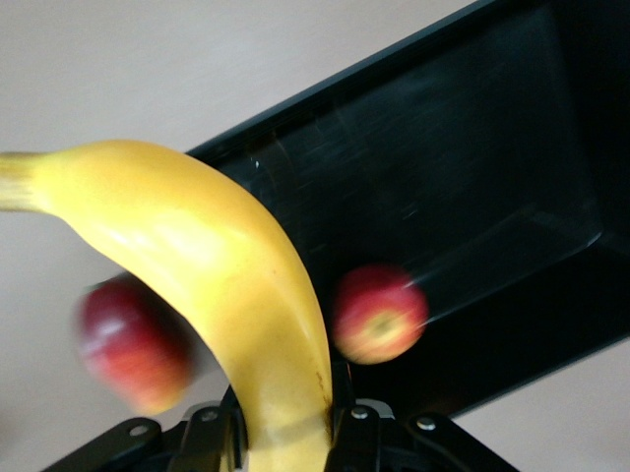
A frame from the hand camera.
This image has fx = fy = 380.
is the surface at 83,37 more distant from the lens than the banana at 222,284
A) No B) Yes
B
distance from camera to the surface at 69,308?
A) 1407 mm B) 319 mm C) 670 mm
B
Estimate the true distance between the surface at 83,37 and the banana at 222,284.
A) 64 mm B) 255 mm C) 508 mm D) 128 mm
B
